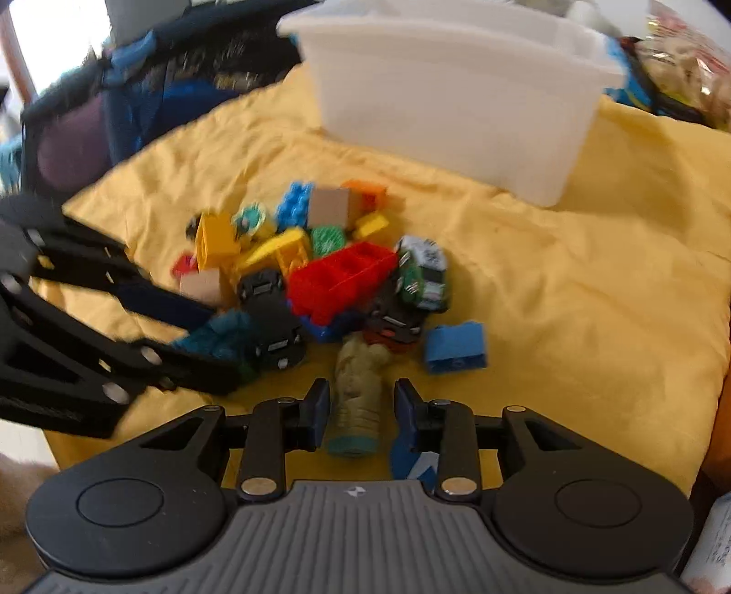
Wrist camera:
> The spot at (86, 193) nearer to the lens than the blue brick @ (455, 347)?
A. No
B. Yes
A
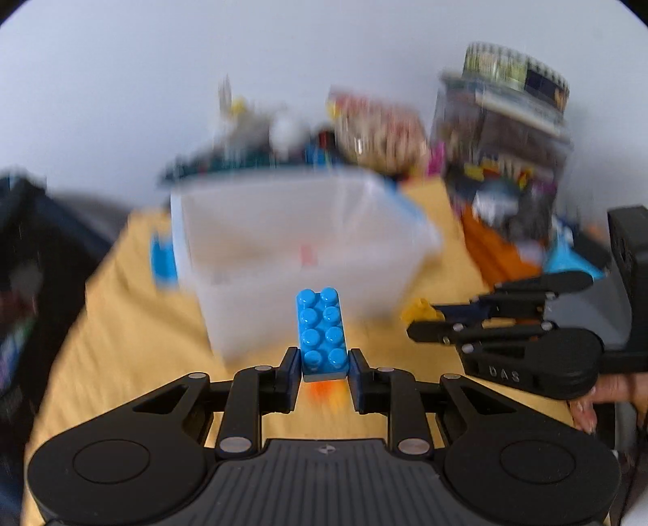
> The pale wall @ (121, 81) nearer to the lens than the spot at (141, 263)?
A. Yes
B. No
B
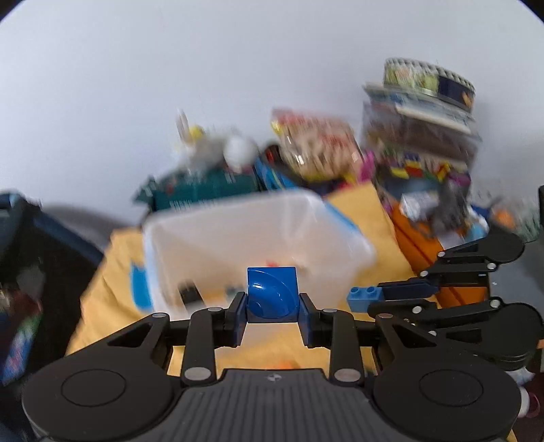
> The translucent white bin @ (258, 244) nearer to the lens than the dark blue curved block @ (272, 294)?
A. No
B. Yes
A
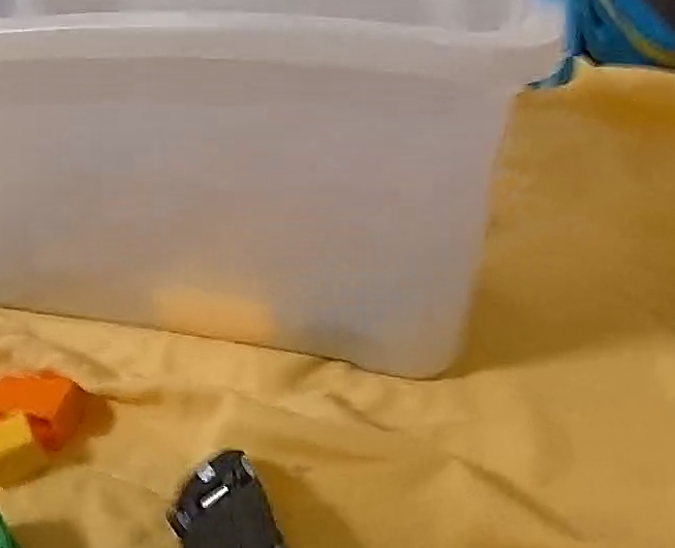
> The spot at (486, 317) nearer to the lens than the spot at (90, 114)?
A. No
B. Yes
A
